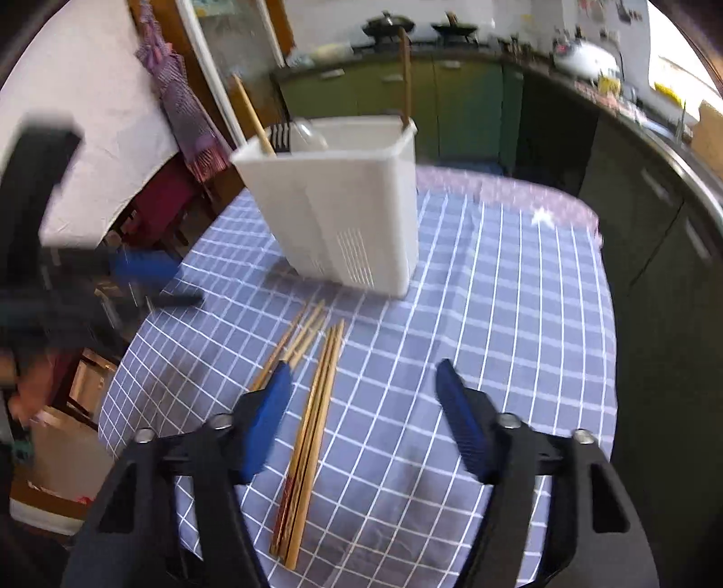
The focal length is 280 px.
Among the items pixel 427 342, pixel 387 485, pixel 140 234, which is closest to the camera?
pixel 387 485

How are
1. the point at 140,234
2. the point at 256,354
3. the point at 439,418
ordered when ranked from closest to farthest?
1. the point at 439,418
2. the point at 256,354
3. the point at 140,234

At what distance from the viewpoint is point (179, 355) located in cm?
28.4

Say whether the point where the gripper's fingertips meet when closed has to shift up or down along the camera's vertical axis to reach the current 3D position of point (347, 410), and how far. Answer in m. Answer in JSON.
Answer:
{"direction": "down", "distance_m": 0.058}

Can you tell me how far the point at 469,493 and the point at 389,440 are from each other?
80 mm

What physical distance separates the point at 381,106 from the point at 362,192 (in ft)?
5.045

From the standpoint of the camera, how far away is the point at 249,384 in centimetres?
24.9

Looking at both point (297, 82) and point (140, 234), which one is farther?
point (297, 82)

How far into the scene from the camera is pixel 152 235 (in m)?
1.032

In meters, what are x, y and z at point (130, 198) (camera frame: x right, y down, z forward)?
(-0.896, -0.389, 0.759)

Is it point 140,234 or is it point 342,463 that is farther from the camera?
point 140,234

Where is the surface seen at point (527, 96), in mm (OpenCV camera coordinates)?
(762, -919, 837)

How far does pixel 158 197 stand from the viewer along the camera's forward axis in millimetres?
1001

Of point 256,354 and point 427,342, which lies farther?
point 256,354

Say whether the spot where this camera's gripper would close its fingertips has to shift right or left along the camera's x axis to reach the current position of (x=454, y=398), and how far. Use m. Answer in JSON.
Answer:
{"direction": "right", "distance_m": 0.034}

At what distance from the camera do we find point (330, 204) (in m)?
0.194

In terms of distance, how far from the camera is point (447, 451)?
7.32 inches

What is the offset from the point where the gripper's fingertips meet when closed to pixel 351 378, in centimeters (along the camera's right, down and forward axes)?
(-0.8, 3.4, 10.7)

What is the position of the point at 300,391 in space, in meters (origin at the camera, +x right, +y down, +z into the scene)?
(-0.053, 0.084, 0.237)

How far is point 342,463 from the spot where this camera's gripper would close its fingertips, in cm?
11.7

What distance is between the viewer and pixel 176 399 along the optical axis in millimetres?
250

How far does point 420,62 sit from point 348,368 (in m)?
1.571

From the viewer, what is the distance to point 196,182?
124.0 centimetres

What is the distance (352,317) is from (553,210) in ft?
1.029

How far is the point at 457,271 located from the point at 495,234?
3.15 inches

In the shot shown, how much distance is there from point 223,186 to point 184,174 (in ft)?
0.768

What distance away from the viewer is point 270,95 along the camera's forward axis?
3.888 ft
